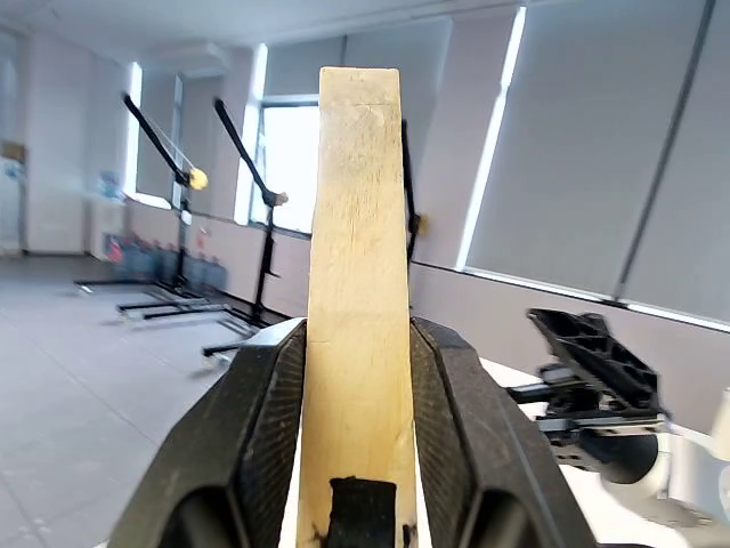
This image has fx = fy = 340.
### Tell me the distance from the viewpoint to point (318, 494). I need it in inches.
3.3 inches

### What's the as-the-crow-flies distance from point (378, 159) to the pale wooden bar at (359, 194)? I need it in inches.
0.6 inches

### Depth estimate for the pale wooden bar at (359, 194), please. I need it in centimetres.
11.3 centimetres

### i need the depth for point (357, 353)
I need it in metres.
0.095 metres

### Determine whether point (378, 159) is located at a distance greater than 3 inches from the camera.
Yes

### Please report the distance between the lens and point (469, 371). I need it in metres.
0.071 metres

